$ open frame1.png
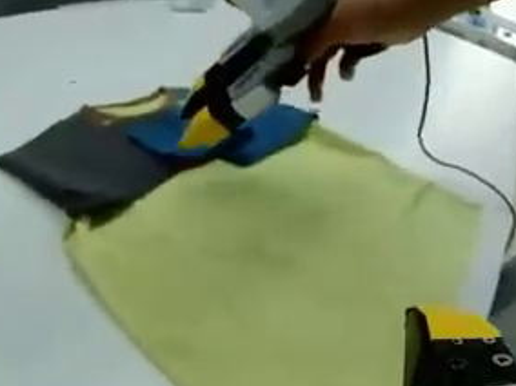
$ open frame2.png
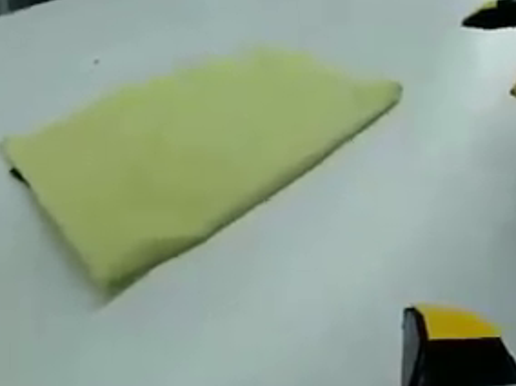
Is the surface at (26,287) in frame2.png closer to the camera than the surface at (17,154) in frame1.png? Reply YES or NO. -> YES
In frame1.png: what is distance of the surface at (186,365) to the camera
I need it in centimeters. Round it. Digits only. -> 21
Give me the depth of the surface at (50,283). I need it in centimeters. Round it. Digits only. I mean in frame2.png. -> 21
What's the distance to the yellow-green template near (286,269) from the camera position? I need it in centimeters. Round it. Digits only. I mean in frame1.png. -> 29
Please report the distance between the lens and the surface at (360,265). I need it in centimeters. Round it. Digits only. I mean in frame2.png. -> 23
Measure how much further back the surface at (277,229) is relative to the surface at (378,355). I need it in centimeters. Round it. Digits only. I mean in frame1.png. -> 9
